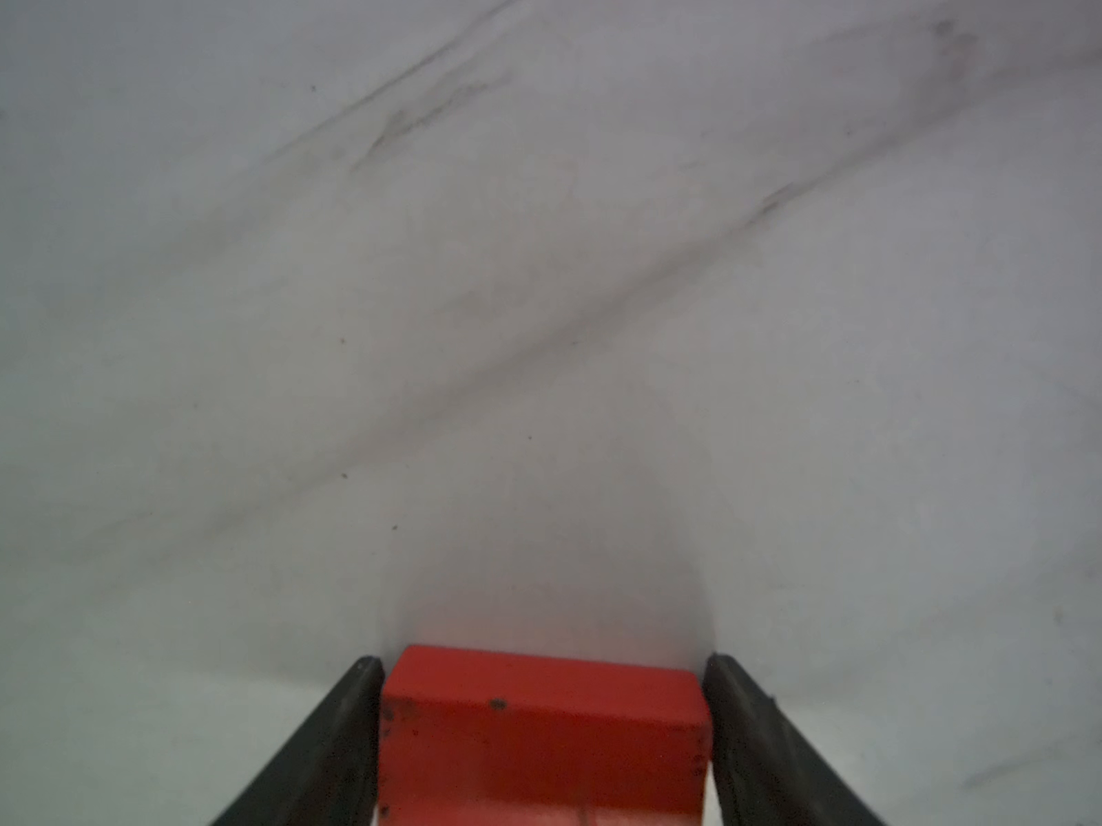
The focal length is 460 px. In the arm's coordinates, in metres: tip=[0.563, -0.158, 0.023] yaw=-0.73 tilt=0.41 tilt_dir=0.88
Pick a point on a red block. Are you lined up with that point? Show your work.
Red block: pixel (542, 730)
Where the gripper would land: (535, 677)
Offset right in the image ≈ 0.001 m
Offset up in the image ≈ 0.001 m
Image right, in the arm's axes = (cos(yaw), sin(yaw)) = (cos(-0.73), sin(-0.73)) = (0.745, -0.667)
Image up, in the arm's axes = (-sin(yaw), cos(yaw)) = (0.667, 0.745)
Move = offset right · image right + offset up · image up = 0.001 · (0.745, -0.667) + 0.001 · (0.667, 0.745) = (0.001, 0.000) m
Goal = tip + move = (0.563, -0.158) + (0.001, 0.000) = (0.564, -0.158) m
Length of the move = √(0.001² + 0.000²) = 0.001 m
Lined up (within 0.02 m)? 0.001 < 0.02, so yes
